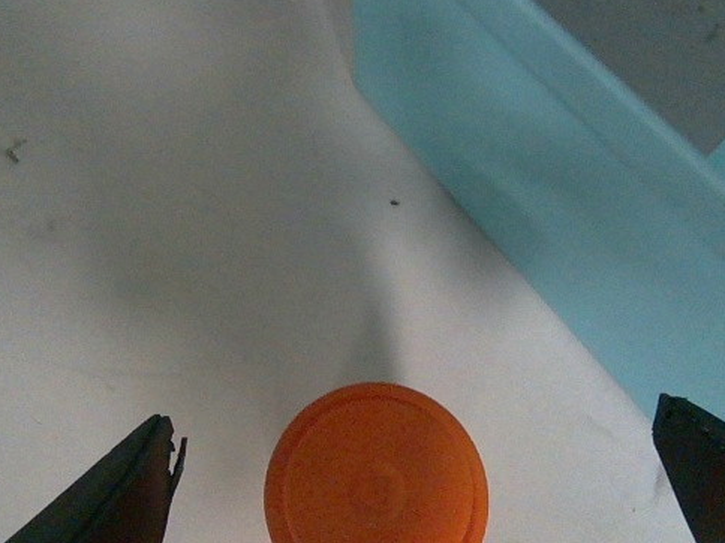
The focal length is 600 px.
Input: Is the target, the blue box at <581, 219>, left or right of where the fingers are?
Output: To grasp the blue box at <581, 219>, the jaws have to slide right.
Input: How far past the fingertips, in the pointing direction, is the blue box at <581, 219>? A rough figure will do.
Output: For the fingertips to be even with the blue box at <581, 219>, the arm must advance 3 in.
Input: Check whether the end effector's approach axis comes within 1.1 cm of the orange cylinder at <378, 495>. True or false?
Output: false
